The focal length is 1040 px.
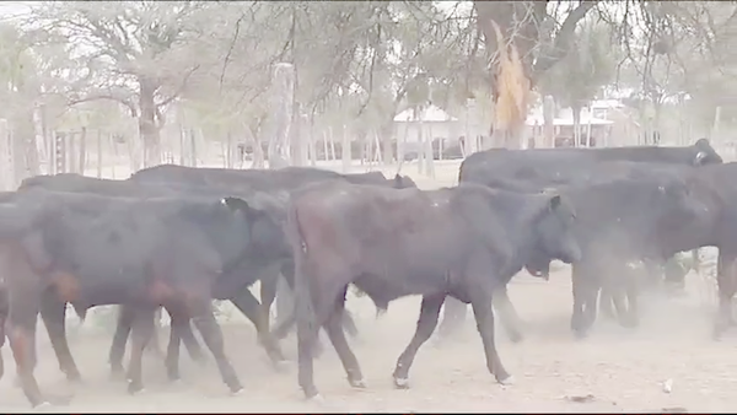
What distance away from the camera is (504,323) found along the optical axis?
9.09 meters

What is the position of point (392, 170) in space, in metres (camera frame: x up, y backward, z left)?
(1.15, -32.16, -0.74)

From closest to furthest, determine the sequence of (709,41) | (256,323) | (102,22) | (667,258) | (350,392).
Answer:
(350,392) < (256,323) < (667,258) < (709,41) < (102,22)

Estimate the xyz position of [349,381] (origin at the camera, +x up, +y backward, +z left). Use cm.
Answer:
(-119, -716, 13)

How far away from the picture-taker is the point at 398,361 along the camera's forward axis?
729cm

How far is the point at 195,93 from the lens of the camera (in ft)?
59.2

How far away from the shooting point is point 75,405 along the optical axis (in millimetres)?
6516

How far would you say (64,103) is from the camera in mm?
17875

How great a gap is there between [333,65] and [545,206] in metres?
5.68

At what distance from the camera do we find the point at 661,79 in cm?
2003

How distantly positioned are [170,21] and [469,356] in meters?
7.51

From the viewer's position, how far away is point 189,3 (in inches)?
455

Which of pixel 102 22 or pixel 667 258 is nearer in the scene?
pixel 667 258

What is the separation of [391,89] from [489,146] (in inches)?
367

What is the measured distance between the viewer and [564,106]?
27.5 meters

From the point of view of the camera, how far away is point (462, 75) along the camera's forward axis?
16109 millimetres

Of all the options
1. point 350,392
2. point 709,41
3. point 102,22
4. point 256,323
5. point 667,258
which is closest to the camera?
point 350,392

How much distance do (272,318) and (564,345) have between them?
106 inches

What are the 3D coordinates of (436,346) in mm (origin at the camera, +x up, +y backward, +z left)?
(-1160, -8695, -567)

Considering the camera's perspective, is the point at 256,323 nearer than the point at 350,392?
No

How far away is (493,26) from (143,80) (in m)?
6.37

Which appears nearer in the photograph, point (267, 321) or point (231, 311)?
point (267, 321)

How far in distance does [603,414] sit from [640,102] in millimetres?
21118
